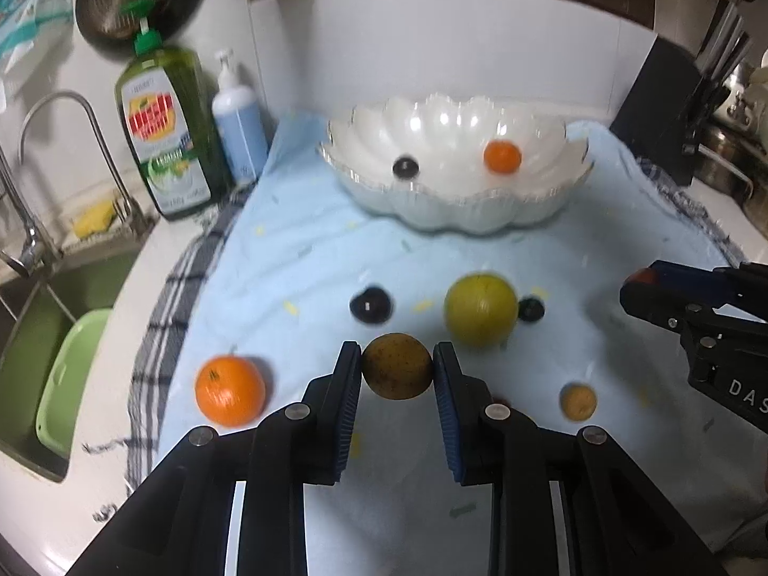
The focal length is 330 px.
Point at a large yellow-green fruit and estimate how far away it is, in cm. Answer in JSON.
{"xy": [481, 308], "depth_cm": 18.5}
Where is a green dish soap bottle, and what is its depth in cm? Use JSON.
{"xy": [165, 131], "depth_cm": 27.4}
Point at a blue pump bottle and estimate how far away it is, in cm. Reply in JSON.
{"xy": [239, 125], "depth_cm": 33.3}
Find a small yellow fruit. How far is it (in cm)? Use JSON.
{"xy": [578, 401], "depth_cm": 15.6}
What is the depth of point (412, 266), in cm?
26.4
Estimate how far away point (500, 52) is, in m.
0.384
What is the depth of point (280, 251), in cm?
28.2
